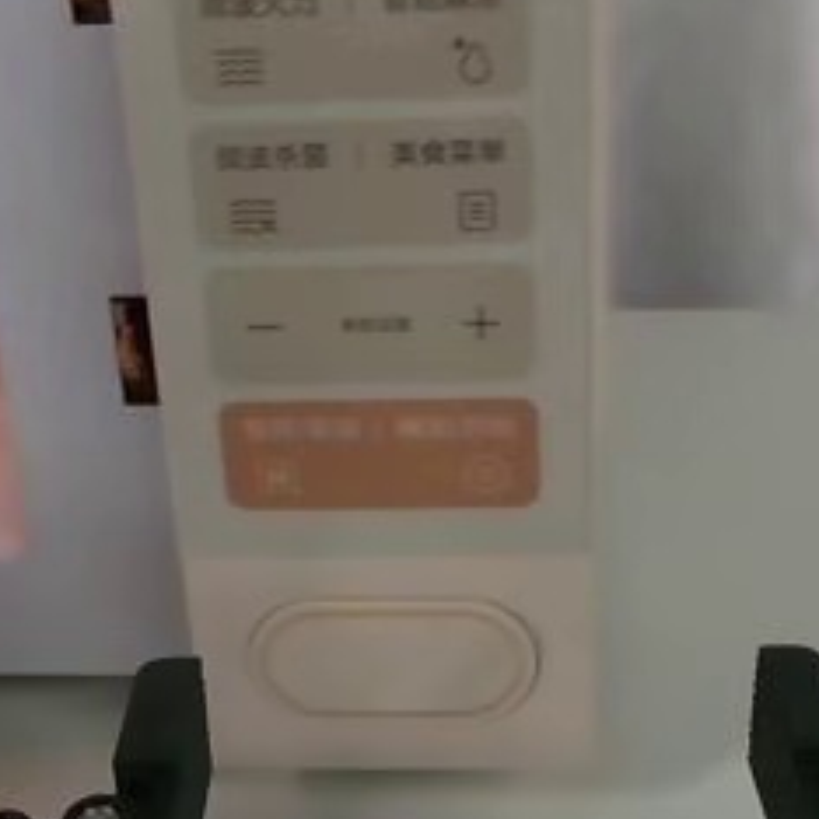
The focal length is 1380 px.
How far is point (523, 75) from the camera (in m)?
0.23
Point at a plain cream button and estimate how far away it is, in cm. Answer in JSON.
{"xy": [400, 659], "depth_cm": 27.3}
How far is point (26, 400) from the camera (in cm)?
25.7
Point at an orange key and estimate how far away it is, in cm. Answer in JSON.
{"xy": [376, 456], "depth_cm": 25.6}
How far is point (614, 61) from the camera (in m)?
0.59
